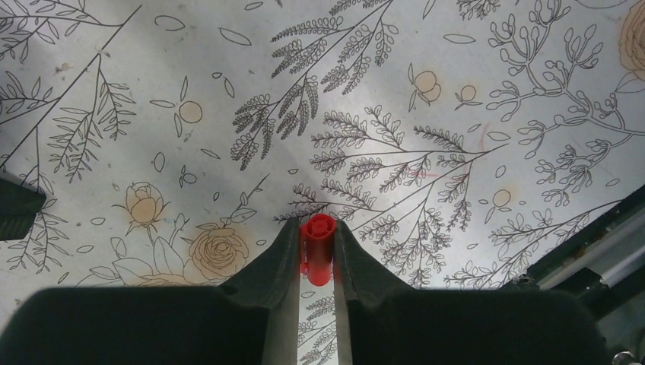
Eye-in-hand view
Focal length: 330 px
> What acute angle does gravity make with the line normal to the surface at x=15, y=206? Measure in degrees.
Approx. 86°
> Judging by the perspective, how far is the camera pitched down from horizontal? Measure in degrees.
Approx. 72°
